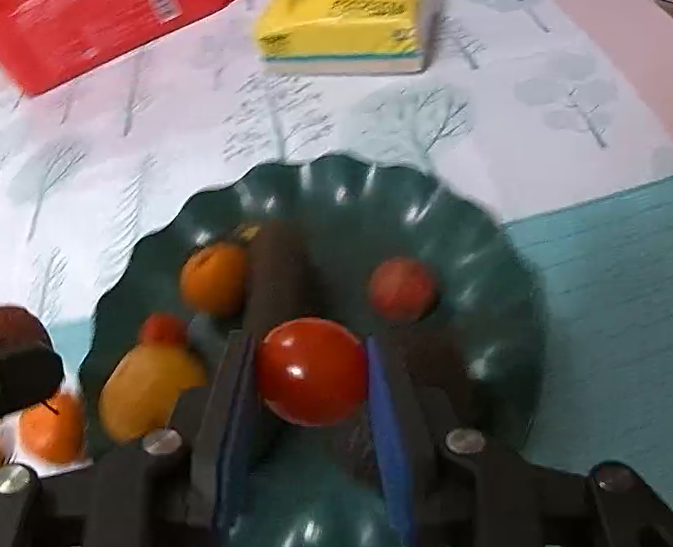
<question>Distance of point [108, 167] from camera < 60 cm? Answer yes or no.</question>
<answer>yes</answer>
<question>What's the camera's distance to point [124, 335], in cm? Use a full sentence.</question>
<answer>Looking through the camera, point [124, 335] is about 27.1 cm away.</answer>
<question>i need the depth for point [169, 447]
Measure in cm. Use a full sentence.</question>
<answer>The distance from the camera to point [169, 447] is 7.8 cm.</answer>
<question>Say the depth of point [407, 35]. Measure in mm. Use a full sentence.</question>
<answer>From the lens, point [407, 35] is about 330 mm away.</answer>
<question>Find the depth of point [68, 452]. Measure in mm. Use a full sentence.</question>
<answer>From the viewpoint of this photo, point [68, 452] is 232 mm away.</answer>
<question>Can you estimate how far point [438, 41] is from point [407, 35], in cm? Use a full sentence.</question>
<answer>The actual distance between point [407, 35] and point [438, 41] is close to 6.2 cm.</answer>
